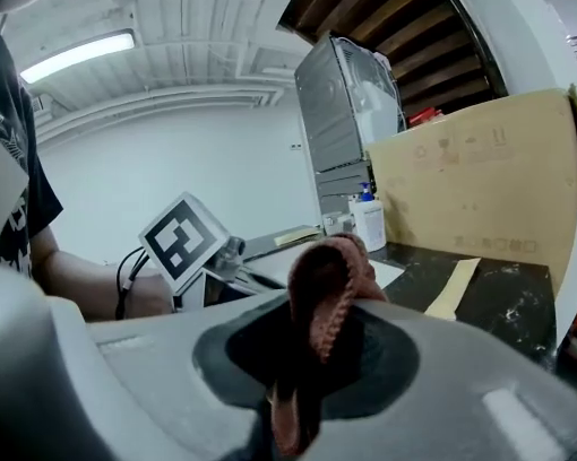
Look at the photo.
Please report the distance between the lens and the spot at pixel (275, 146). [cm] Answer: ~251.4 centimetres
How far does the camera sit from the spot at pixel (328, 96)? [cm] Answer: ~81.3 centimetres
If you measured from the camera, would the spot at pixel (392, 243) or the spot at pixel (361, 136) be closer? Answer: The spot at pixel (392, 243)
